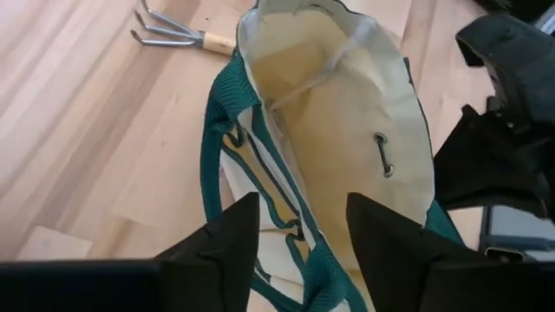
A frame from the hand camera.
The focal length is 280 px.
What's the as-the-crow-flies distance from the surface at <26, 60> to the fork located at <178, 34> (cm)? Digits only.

12.6

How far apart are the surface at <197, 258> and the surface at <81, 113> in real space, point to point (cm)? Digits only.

24.0

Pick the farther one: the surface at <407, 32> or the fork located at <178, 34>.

surface at <407, 32>

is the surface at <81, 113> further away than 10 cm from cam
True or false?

true

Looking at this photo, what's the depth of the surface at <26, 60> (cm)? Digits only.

22.9

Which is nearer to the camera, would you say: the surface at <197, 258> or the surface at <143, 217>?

surface at <197, 258>

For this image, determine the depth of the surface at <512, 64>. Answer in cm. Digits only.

11.8

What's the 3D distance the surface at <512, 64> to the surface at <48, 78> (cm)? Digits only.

31.5

